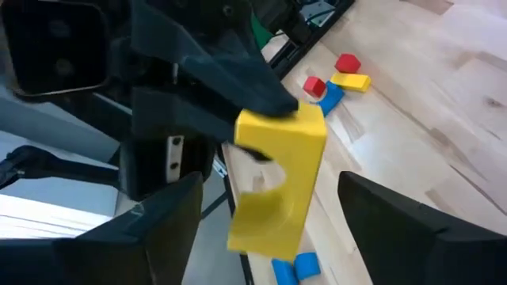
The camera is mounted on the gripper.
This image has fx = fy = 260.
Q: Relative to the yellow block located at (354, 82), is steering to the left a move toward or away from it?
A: away from
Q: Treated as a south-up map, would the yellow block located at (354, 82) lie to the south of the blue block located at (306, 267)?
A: yes
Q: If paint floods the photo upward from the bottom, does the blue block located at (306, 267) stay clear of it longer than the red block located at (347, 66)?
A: no
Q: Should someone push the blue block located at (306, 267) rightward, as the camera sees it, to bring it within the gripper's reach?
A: no
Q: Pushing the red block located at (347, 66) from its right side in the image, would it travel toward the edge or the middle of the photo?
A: the middle
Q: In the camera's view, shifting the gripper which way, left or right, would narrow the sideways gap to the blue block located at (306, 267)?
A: right
